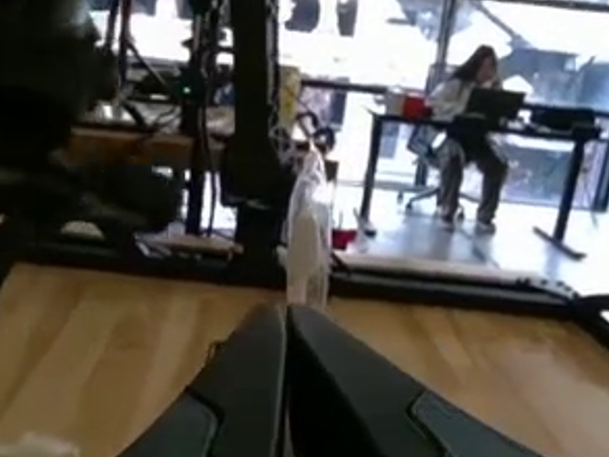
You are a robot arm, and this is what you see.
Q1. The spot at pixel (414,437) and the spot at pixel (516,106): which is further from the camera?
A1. The spot at pixel (516,106).

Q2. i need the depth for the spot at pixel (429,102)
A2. 3.85 m.

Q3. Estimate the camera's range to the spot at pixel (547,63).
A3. 4.31 m.

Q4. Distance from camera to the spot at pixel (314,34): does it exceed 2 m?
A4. Yes.

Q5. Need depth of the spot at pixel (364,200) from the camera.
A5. 4.07 m.

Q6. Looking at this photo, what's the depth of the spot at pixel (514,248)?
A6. 3.78 m.

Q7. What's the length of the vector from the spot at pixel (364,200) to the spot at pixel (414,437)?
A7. 4.02 m.

